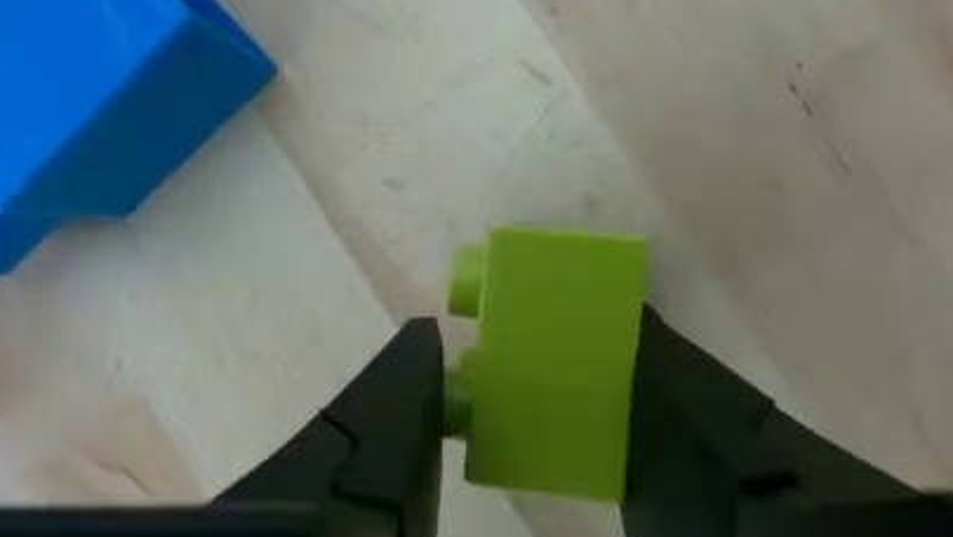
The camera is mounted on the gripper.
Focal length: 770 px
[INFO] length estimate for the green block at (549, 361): 31 mm
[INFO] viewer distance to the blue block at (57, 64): 99 mm
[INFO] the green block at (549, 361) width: 20 mm
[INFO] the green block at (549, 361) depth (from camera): 90 mm
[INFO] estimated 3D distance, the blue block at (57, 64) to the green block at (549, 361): 73 mm
